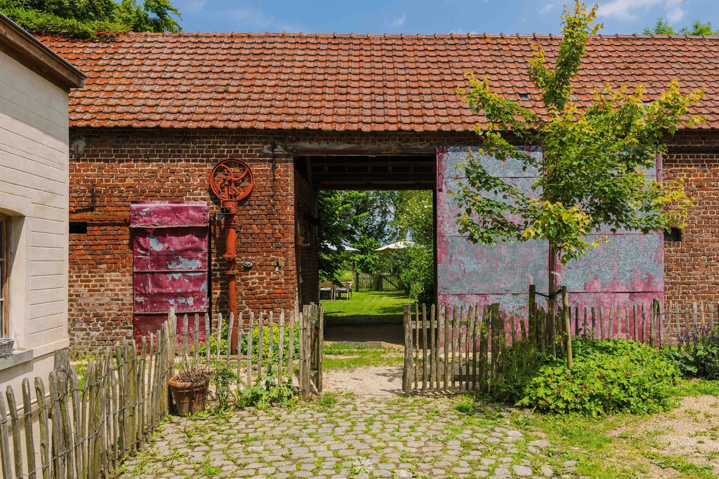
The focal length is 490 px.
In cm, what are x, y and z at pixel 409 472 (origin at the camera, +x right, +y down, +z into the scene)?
(44, 207, 437)

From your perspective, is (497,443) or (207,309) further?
(207,309)

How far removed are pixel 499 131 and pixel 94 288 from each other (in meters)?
8.13

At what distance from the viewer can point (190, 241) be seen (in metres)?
9.14

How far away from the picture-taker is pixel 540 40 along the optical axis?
11798 mm

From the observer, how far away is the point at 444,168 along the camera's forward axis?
936 cm

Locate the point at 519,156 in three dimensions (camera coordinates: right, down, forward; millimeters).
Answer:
(2115, -1096, 6515)

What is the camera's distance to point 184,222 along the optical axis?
9.08 meters

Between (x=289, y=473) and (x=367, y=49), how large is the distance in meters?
10.1

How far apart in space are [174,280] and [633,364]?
749 cm

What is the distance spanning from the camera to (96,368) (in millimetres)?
4158

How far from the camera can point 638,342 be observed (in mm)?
7083

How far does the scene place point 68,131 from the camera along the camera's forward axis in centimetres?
766

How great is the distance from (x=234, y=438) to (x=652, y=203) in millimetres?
6509

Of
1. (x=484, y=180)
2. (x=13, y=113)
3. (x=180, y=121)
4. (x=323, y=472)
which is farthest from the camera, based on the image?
(x=180, y=121)

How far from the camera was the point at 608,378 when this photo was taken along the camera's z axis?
5.96 m

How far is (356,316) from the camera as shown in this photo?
627 inches

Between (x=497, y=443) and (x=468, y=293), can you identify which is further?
(x=468, y=293)

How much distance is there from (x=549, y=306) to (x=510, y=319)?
541 millimetres

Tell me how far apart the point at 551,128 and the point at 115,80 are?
8.74 m

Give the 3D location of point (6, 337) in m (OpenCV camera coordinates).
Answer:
(-3.98, 1.10, 5.59)

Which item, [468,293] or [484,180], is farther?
[468,293]

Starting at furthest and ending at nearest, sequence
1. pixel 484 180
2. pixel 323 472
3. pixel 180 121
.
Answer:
pixel 180 121
pixel 484 180
pixel 323 472
